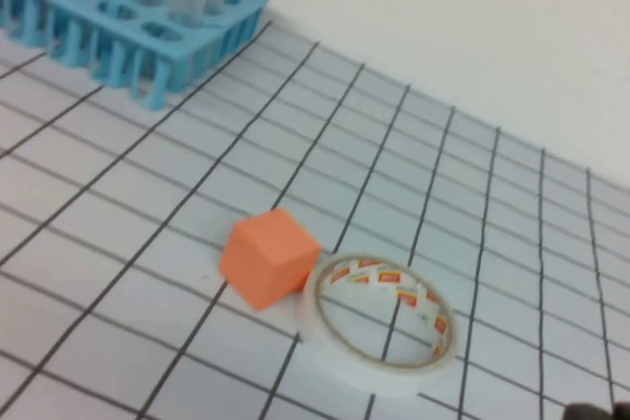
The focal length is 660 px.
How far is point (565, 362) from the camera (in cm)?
41.4
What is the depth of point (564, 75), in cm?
58.9
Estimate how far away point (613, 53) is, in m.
0.569
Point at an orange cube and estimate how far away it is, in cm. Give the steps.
Pixel: (269, 258)
Edge pixels: (236, 290), (300, 225)
Span in the image = √((300 - 236)² + (290 - 225)²) = 91 px
Physical span ≈ 4.9 cm
Distance from the camera = focal length × physical span / span in the image = 660 × 4.9 / 91 = 35.5 cm
